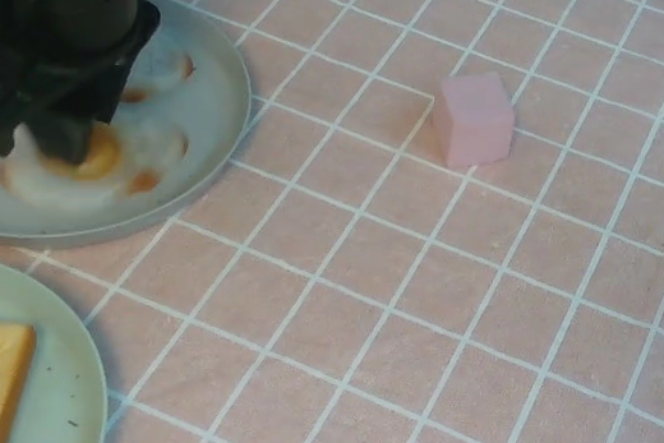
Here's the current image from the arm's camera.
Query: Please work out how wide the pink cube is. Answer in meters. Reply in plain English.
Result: Best guess: 0.043 m.
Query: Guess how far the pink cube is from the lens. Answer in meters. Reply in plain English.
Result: Looks like 0.626 m.
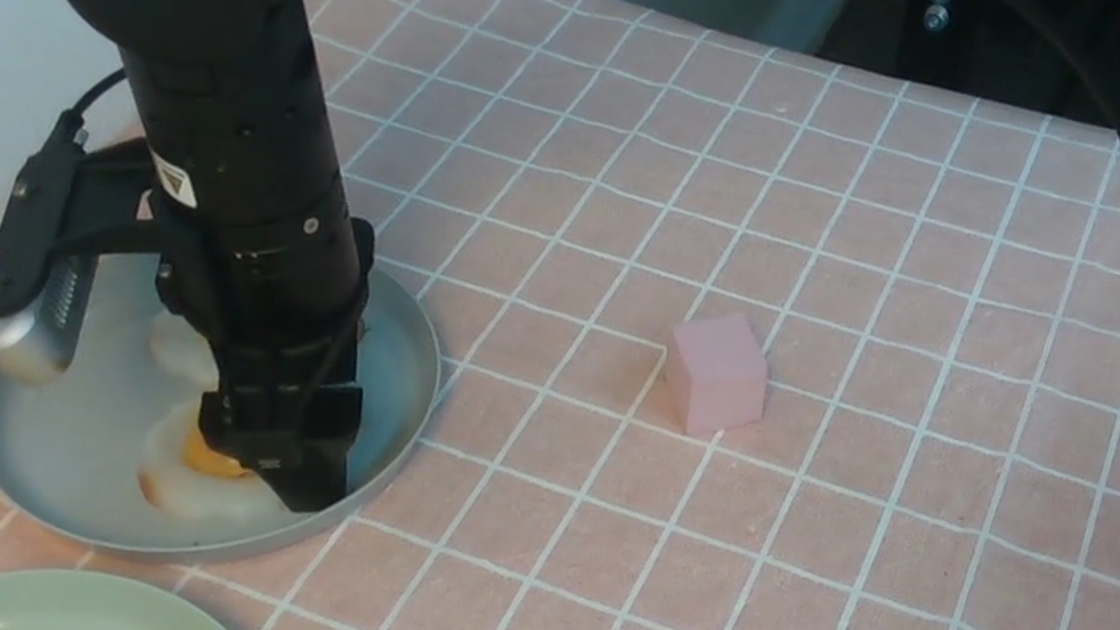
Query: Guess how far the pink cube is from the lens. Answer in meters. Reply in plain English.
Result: Looks like 0.627 m.
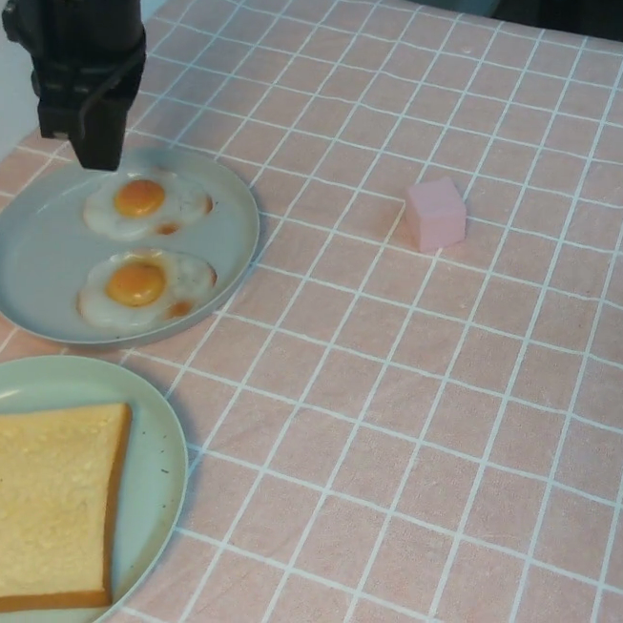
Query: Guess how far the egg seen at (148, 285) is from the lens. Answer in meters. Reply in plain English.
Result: Looks like 0.607 m.
